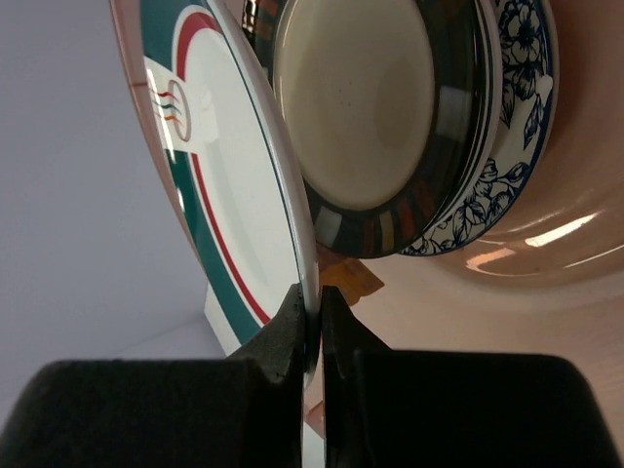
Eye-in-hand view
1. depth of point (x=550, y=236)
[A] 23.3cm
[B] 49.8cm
[A] 23.3cm
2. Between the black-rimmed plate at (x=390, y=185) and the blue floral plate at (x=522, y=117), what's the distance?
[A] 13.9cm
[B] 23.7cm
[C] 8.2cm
[C] 8.2cm
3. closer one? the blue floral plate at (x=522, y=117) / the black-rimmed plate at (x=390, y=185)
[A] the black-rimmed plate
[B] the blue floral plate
[B] the blue floral plate
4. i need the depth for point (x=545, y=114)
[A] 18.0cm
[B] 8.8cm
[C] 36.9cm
[A] 18.0cm
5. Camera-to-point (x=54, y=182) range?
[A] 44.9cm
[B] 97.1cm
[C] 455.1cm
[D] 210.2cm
[A] 44.9cm
